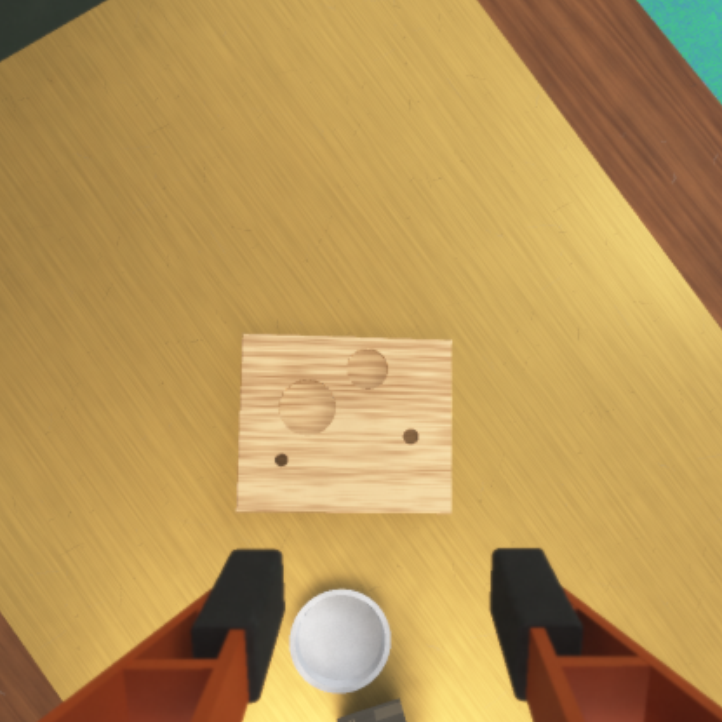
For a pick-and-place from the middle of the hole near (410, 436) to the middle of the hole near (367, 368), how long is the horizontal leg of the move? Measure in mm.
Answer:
43 mm
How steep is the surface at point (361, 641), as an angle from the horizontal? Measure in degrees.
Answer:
0°
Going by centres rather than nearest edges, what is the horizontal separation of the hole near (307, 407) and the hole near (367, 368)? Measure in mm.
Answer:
38 mm
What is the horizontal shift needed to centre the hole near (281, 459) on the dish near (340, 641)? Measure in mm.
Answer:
97 mm
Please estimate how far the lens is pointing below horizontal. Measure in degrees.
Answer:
80°
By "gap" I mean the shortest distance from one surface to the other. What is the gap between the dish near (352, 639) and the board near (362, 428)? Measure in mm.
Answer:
39 mm
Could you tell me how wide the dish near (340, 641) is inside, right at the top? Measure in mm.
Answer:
46 mm
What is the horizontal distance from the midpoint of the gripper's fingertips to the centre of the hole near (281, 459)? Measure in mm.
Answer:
49 mm
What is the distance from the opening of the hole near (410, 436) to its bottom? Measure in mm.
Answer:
9 mm
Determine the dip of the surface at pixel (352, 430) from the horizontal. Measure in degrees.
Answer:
0°
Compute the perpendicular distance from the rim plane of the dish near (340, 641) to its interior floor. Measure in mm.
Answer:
8 mm
